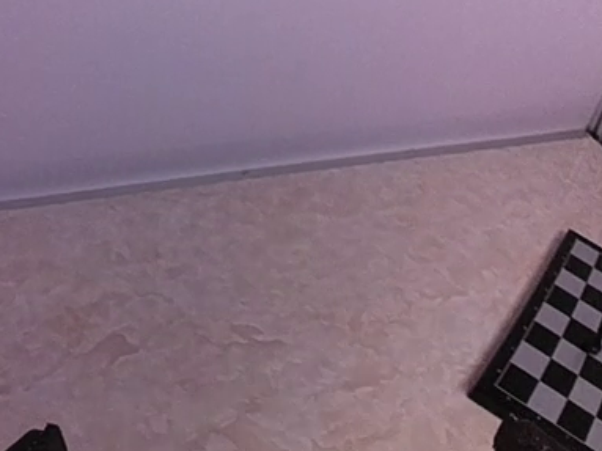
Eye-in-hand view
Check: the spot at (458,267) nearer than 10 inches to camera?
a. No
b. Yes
a
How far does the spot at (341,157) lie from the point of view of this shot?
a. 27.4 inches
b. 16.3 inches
a
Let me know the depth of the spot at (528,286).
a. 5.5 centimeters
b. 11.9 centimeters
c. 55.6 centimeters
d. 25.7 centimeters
c
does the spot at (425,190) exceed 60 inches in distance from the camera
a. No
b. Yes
a
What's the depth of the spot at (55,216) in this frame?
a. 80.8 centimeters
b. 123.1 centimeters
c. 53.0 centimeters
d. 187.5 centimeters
c
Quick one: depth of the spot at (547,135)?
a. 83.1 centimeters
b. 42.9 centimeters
a
